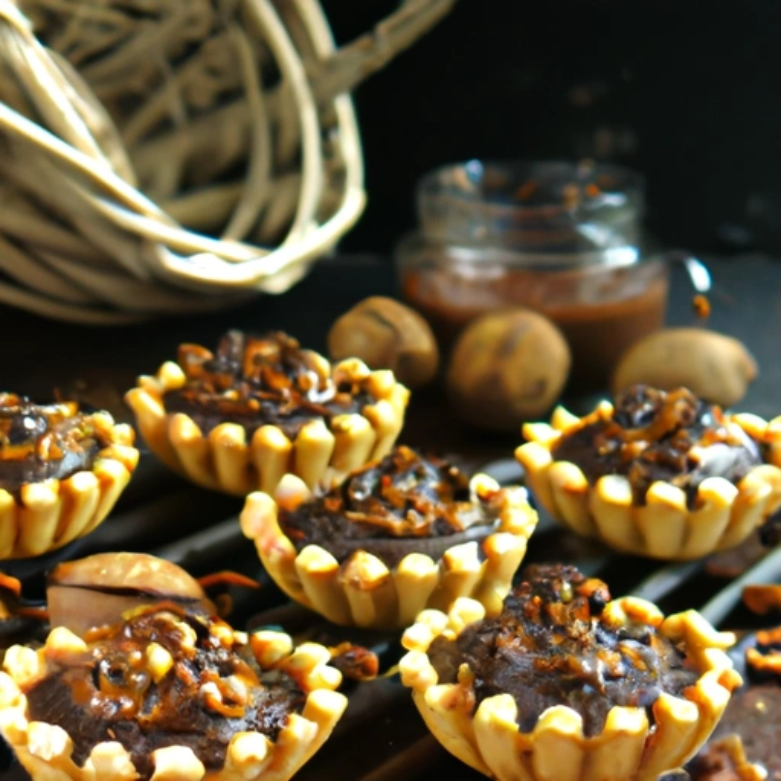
Tell me the width of the whole walnut at column 507, row 369 in the real world.
[A] 6.4cm
[B] 3.3cm
[B] 3.3cm
Do you know how wide the glass jar at column 537, row 255 is?
[A] 12.3cm
[B] 7.0cm
[C] 4.0cm
[D] 21.5cm
[B] 7.0cm
What does the tartlet at column 392, row 540 measure lengthwise?
[A] 3.1cm
[B] 5.6cm
[B] 5.6cm
What's the overall length of the nut shell at column 690, row 365?
[A] 0.9cm
[B] 1.8cm
[C] 3.5cm
[C] 3.5cm
